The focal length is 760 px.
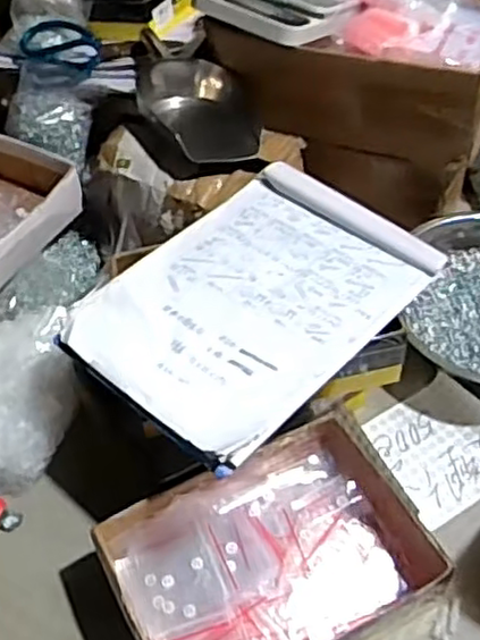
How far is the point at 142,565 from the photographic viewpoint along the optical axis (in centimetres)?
65.3

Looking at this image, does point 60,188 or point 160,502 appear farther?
point 60,188

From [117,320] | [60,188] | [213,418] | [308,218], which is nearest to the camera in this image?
[213,418]

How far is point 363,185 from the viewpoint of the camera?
91.7cm

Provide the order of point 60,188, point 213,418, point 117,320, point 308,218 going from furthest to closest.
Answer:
point 60,188
point 308,218
point 117,320
point 213,418

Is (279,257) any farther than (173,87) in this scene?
No

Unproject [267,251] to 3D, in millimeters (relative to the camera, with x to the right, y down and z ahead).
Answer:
(25, -66, 727)

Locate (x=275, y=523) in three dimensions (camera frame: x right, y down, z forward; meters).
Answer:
(0.030, 0.178, 0.666)

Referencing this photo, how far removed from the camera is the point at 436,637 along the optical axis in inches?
25.43

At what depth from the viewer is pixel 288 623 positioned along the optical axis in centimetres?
60.8

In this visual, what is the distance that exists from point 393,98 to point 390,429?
0.35 metres

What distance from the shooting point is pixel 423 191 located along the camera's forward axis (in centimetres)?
90.0

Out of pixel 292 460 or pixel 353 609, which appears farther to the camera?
pixel 292 460

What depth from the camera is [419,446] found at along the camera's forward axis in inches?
30.26

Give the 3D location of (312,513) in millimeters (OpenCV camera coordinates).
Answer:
(63, 172, 677)

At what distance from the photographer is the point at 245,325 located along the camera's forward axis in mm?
664

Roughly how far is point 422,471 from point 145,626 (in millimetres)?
306

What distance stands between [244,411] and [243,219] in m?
0.23

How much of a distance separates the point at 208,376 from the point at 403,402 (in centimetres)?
26.7

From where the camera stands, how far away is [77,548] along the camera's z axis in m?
0.69

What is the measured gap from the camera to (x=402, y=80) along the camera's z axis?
0.80 meters

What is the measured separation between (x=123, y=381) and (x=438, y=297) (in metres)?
0.41

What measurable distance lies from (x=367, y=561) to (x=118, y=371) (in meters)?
0.27
